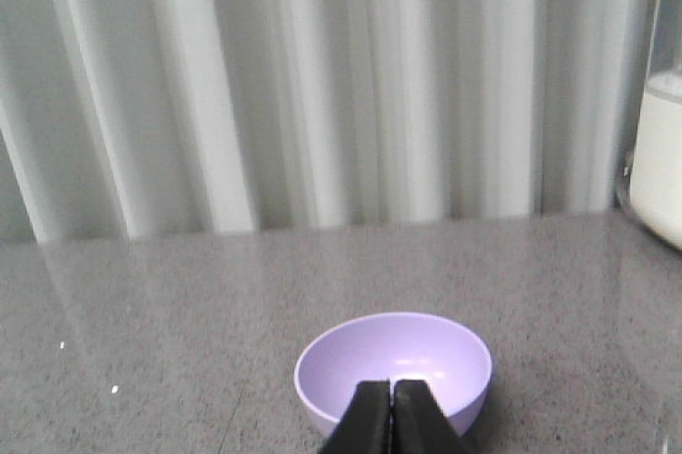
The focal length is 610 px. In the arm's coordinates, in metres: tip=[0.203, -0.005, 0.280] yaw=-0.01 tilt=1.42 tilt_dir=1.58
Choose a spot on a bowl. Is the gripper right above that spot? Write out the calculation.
Bowl: at (389, 346)
Going straight down, the gripper lands: below the picture
Offset right in the picture ≈ -0.016 m
Offset up in the picture ≈ 0.290 m
Picture right, in the arm's axes = (cos(yaw), sin(yaw)) = (cos(-0.01), sin(-0.01)) = (1.000, -0.010)
Picture up, in the arm's axes = (-sin(yaw), cos(yaw)) = (0.010, 1.000)
Move = offset right * picture right + offset up * picture up = -0.016 * (1.000, -0.010) + 0.290 * (0.010, 1.000) = (-0.013, 0.290) m
Target = tip + move = (0.203, -0.005) + (-0.013, 0.290) = (0.190, 0.285) m
Distance to move = sqrt((-0.013)^2 + 0.290^2) = 0.290 m
Lined up (within 0.02 m)? 0.290 >= 0.02, so no
